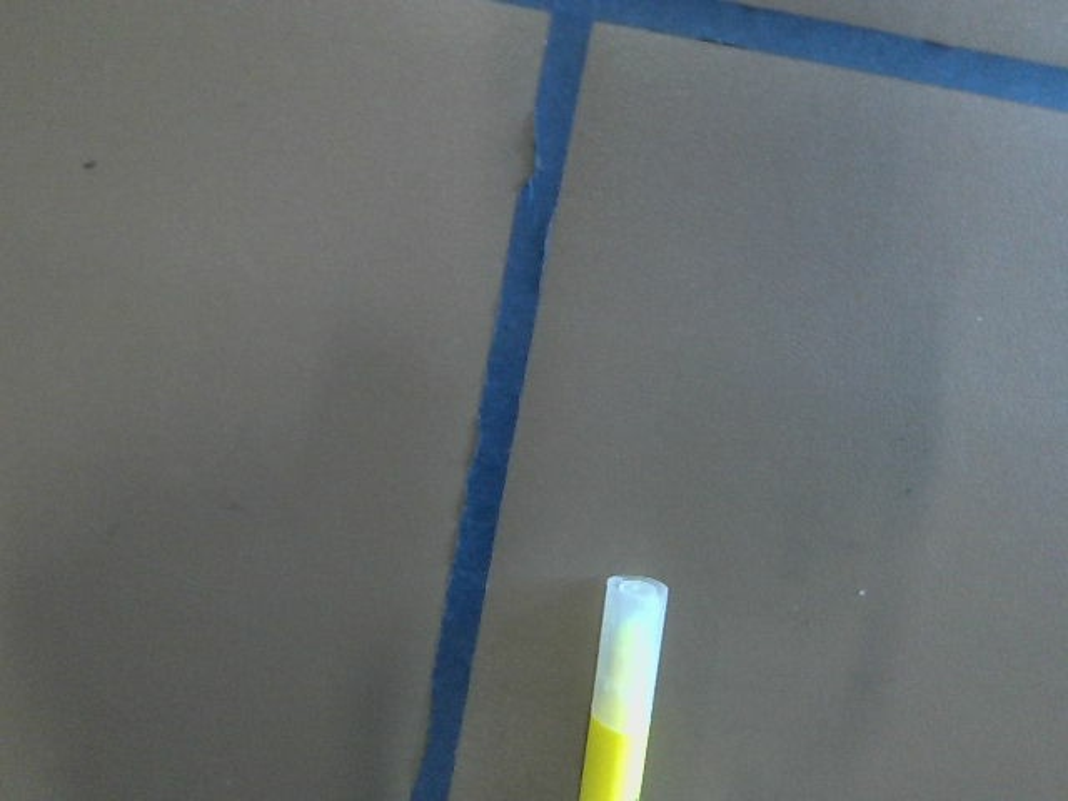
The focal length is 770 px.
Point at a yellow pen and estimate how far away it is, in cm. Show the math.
Location: (636, 599)
Opposite edges: (595, 686), (653, 694)
Size in the image = √((653 − 595)² + (694 − 686)²) = 59 px
Actual size ≈ 1.5 cm
Distance = focal length × actual size ÷ size in the image = 770 × 1.5 ÷ 59 = 19.6 cm
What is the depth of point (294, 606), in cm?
20.4
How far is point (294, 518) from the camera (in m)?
0.201
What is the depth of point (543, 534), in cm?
20.3
